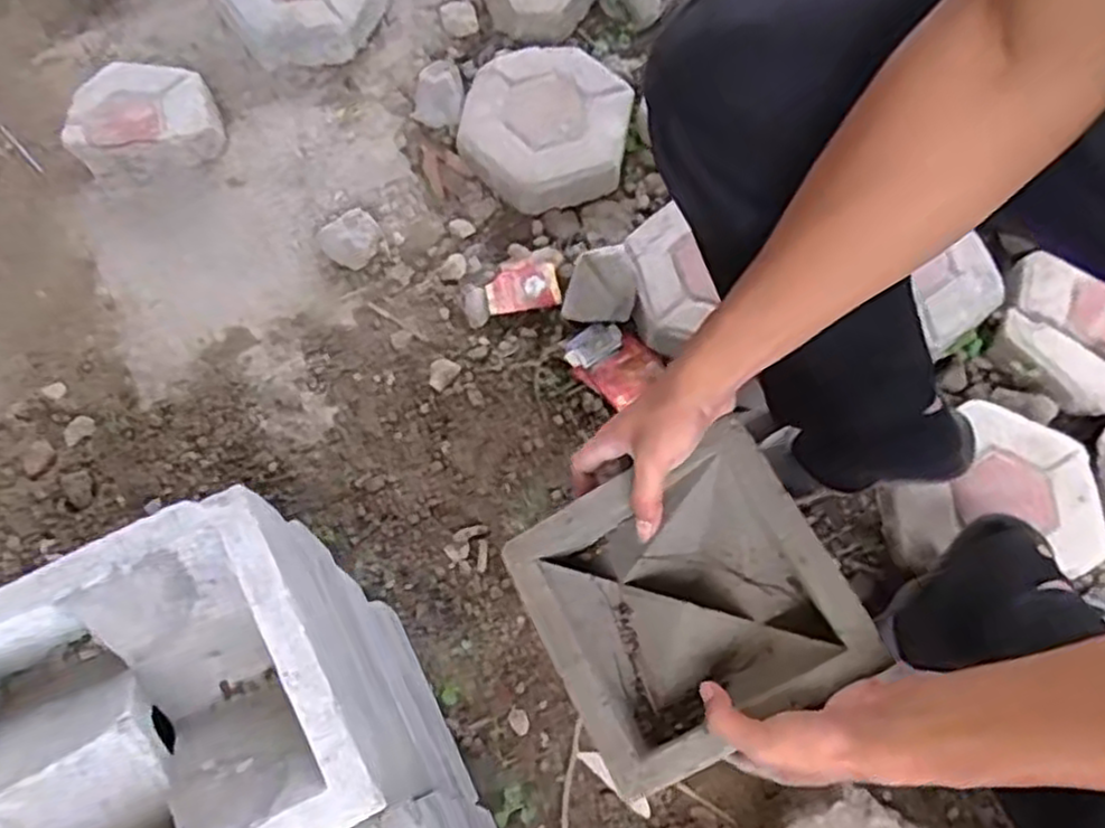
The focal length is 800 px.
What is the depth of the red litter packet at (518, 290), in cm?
92.7
